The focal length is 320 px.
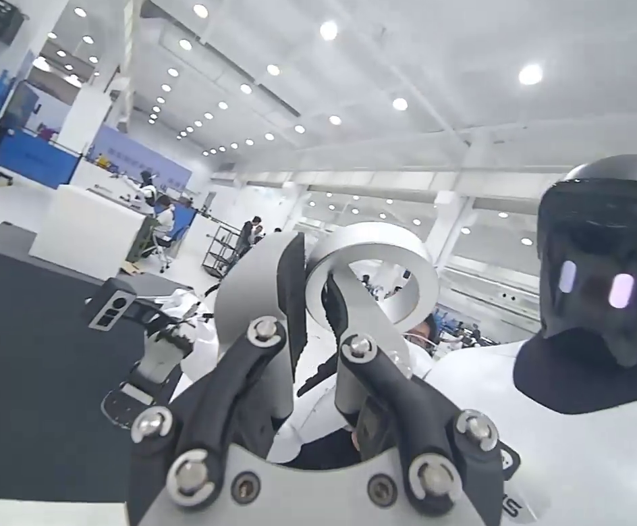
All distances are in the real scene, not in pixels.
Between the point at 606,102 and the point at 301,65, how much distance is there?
424.2cm

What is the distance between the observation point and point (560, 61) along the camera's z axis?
338.0cm

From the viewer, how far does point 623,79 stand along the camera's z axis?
3205 millimetres

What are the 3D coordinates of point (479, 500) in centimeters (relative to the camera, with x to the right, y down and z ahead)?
(3.2, 4.7, 6.2)

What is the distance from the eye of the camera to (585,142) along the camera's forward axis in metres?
4.219

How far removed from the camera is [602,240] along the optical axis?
325mm

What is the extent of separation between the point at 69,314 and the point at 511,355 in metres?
1.176

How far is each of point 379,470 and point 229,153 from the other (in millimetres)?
8081

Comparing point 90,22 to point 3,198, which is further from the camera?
point 90,22

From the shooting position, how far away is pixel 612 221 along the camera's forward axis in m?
0.313

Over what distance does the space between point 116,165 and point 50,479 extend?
6433 millimetres

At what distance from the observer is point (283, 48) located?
503.2cm

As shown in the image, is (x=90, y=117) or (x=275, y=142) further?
(x=275, y=142)

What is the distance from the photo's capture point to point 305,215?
7717mm

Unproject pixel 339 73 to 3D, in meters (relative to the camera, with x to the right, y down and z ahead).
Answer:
(0.339, -3.003, 5.076)

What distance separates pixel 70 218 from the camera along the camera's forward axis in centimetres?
98.7

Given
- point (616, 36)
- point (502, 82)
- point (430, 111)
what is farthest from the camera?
point (430, 111)
